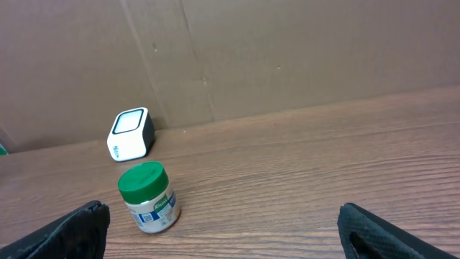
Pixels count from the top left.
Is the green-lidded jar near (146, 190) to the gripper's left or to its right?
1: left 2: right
1
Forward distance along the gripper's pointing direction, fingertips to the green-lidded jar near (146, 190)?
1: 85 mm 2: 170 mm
2
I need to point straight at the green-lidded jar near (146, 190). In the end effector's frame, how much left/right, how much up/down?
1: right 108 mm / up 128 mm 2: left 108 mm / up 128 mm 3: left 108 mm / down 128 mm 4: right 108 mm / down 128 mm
3
